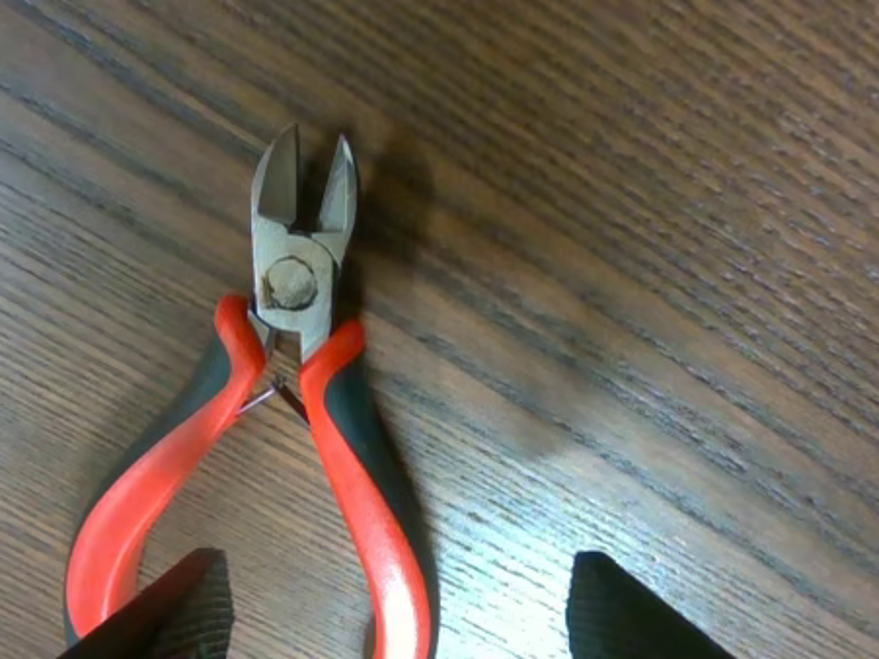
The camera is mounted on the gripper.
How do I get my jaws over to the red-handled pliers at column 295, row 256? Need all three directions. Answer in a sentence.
Using the gripper's own axes, the move from the fingertips to the red-handled pliers at column 295, row 256 is 1 centimetre to the left, 4 centimetres up and 2 centimetres forward.

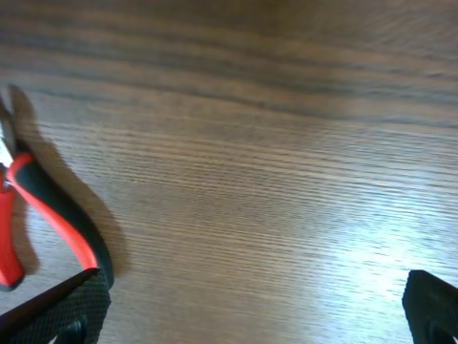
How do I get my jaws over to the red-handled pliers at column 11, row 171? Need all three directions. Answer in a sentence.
Using the gripper's own axes, the move from the fingertips to the red-handled pliers at column 11, row 171 is 11 centimetres to the left, 1 centimetre up and 6 centimetres forward.

